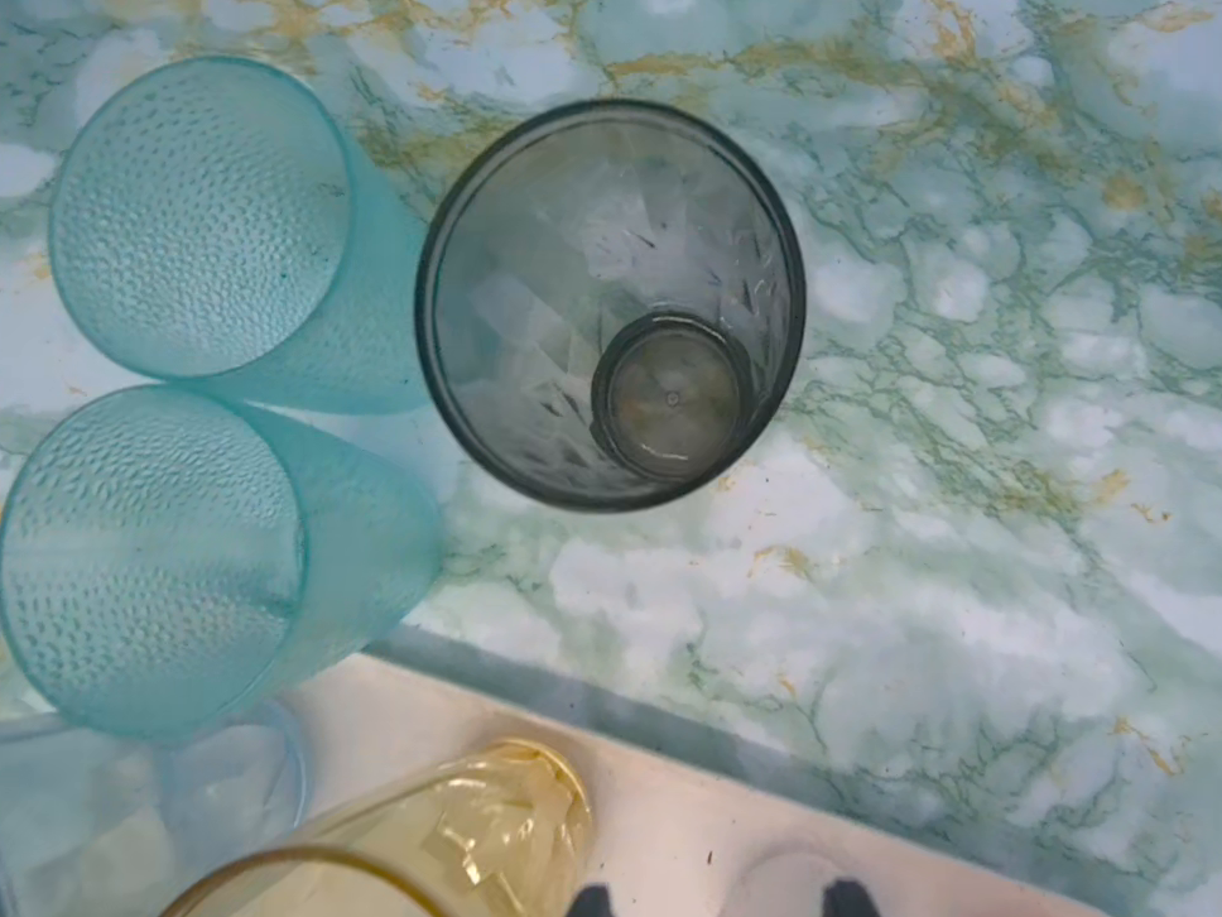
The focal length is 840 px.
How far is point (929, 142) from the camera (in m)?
0.321
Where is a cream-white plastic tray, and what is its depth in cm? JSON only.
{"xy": [693, 827], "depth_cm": 30.0}
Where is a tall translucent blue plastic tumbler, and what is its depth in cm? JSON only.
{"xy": [231, 227], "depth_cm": 21.2}
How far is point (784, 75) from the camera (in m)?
0.327
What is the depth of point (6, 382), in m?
0.333
